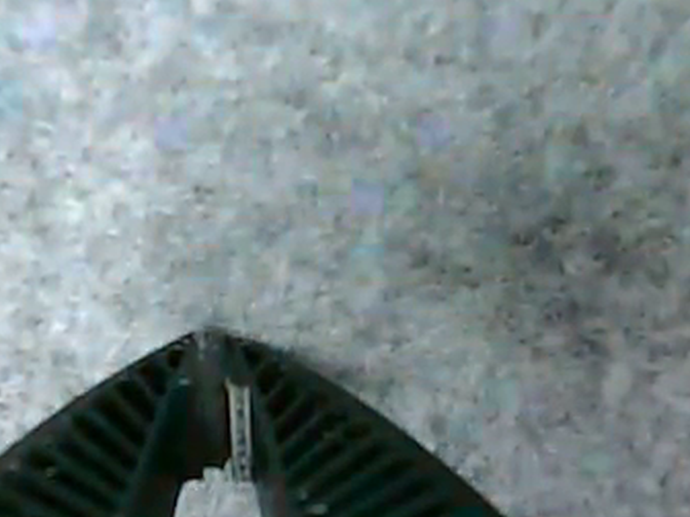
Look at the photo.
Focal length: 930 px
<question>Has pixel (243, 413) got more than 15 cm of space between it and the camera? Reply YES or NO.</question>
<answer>NO</answer>
